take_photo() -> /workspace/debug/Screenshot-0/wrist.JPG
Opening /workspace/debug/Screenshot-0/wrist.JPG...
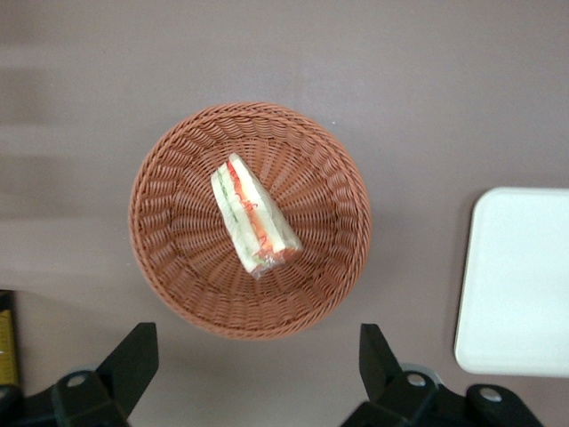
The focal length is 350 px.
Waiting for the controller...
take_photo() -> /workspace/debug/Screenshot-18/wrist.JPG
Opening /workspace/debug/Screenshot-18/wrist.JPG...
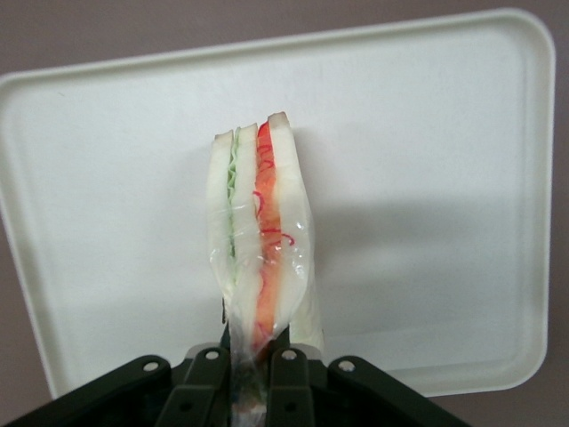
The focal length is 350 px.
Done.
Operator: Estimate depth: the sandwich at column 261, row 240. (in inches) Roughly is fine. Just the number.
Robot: 6
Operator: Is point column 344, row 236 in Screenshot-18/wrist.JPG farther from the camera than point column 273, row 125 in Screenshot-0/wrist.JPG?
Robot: no
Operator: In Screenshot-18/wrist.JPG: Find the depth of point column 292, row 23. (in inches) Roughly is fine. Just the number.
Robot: 9
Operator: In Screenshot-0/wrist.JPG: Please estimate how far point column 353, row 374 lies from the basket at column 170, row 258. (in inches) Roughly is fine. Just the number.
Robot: 12
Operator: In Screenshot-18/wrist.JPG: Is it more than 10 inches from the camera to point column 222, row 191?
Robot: no
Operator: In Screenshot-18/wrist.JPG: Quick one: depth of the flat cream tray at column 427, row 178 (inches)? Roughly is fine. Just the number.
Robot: 10
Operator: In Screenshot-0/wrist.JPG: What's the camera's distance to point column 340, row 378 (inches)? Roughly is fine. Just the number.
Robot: 20
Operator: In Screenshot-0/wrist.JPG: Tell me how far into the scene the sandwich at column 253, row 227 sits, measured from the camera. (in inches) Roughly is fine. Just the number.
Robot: 14
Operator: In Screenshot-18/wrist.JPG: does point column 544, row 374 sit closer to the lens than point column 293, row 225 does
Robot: no
